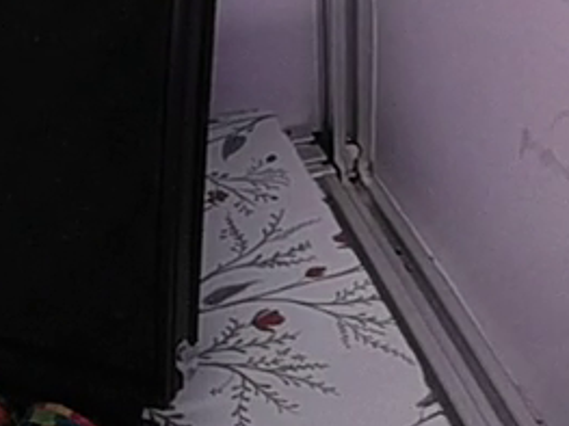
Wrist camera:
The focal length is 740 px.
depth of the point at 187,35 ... 0.23 m
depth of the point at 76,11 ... 0.24 m
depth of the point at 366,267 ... 0.39 m
